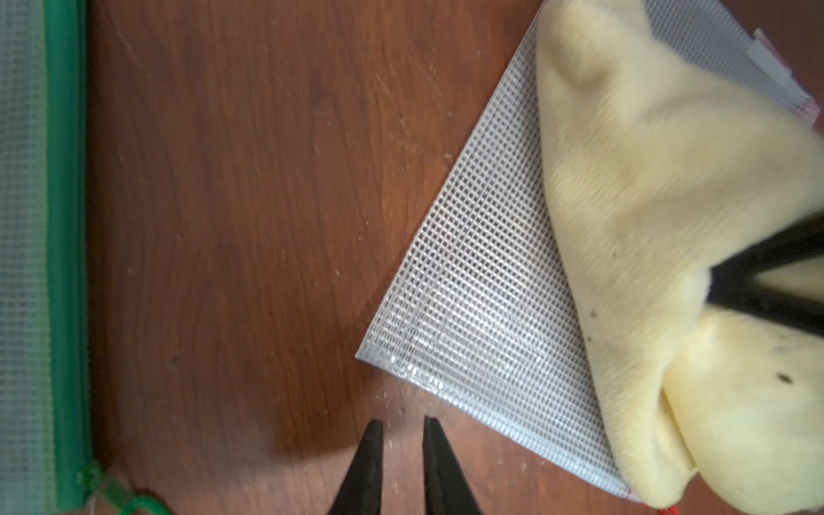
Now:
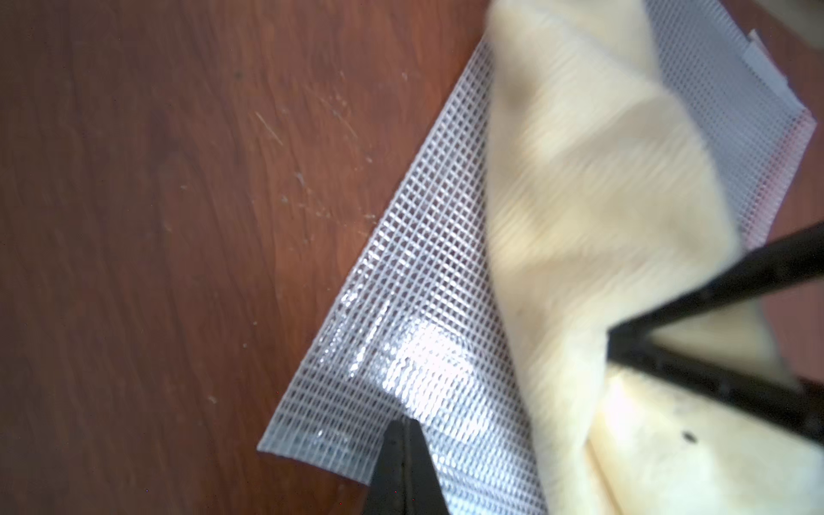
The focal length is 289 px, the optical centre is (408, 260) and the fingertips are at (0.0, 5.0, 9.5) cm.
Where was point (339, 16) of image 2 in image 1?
[435, 8]
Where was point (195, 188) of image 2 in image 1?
[335, 124]
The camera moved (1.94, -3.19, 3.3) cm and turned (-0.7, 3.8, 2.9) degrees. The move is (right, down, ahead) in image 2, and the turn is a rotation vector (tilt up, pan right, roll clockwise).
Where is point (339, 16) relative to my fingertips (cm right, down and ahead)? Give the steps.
Match in image 1: (435, 8)
Lens distortion: small
Without the rotation = (435, 8) rotated by (0.7, -3.8, -2.9) degrees = (403, 2)
Parallax in x = 403 - 339 = 64 px
Pixels from centre = 403 - 408 = -5 px
Depth = (focal length * move right - pixels from centre * move ahead) / parallax = (289 * 1.94 - (-5) * 3.3) / 64 = (560.66 - (-16.5)) / 64 = 577.16 / 64 = 9.0 cm
Right of the camera: about -2.1 cm
Down from the camera: about -7.2 cm
From the fingertips = (right, down, depth) - fingertips = (-2.1, -7.2, 9.0) - (0.0, 5.0, 9.5) = (-2.1, -12.2, -0.5) cm
Is that point where the fingertips would close? no
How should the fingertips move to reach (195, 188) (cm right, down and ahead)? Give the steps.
Match in image 1: (335, 124)
Lens distortion: small
Without the rotation = (335, 124) rotated by (0.7, -3.8, -2.9) degrees = (307, 121)
Parallax in x = 307 - 195 = 112 px
Pixels from centre = 307 - 408 = -101 px
Depth = (focal length * move right - pixels from centre * move ahead) / parallax = (289 * 1.94 - (-101) * 3.3) / 112 = (560.66 - (-333.3)) / 112 = 893.96 / 112 = 8.0 cm
Right of the camera = (x - centre x) * depth / focal length = (195 - 408) * 8.0 / 289 = -5.9 cm
Down from the camera = (y - centre y) * depth / focal length = (188 - 260) * 8.0 / 289 = -2.0 cm
From the fingertips = (right, down, depth) - fingertips = (-5.9, -2.0, 8.0) - (0.0, 5.0, 9.5) = (-5.9, -7.0, -1.5) cm
Is that point where the fingertips would close? no
